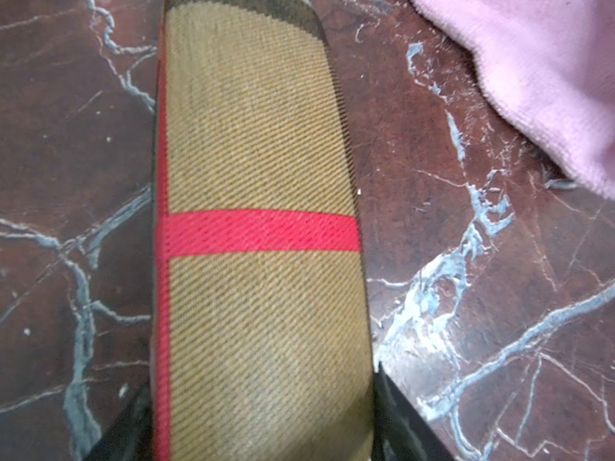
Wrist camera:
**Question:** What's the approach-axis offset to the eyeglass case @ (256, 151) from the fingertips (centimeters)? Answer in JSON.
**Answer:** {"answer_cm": 0.8}

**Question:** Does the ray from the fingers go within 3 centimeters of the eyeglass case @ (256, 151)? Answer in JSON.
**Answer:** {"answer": false}

